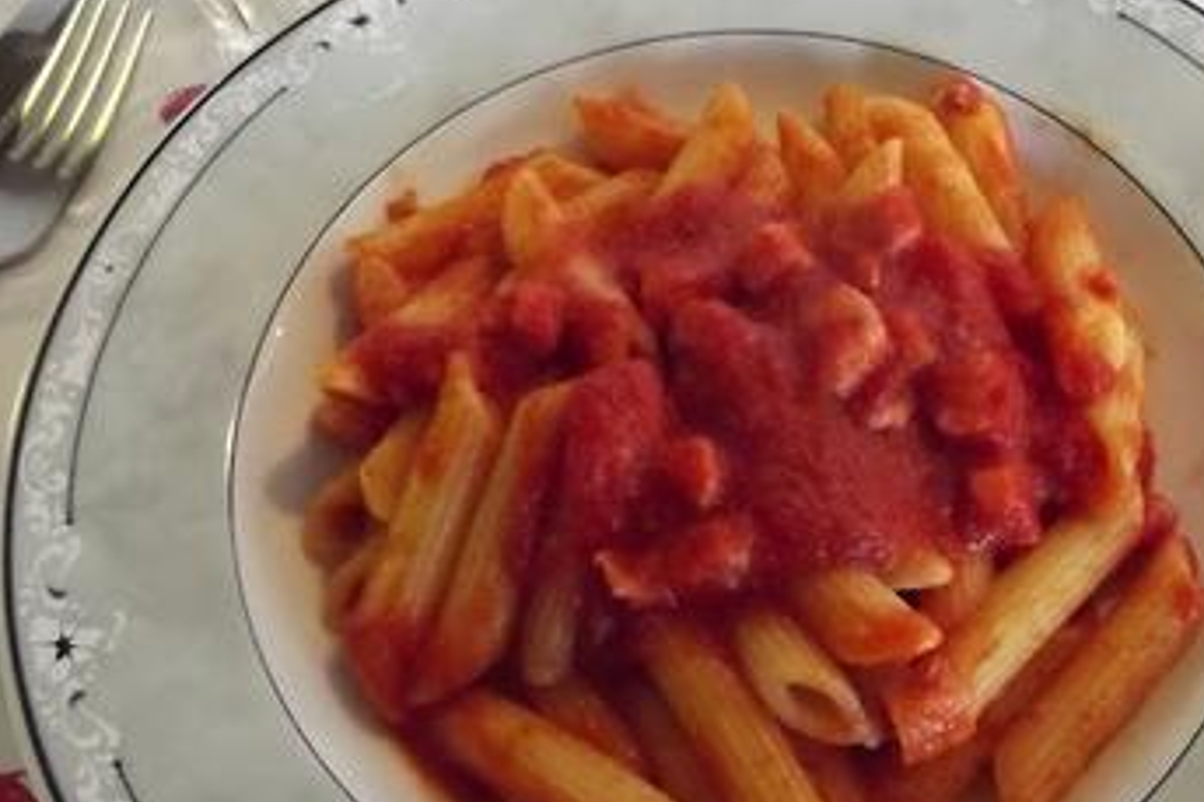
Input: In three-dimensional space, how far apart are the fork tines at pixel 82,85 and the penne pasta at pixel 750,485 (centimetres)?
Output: It's about 17.7 centimeters.
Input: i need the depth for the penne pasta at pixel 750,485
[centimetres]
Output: I'd estimate 43.5 centimeters.
